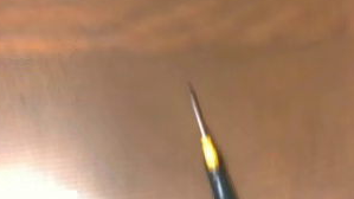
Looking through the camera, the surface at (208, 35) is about 37.4 centimeters away.
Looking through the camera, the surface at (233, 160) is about 38.6 centimeters away.
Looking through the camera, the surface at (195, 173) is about 38.0 centimeters away.
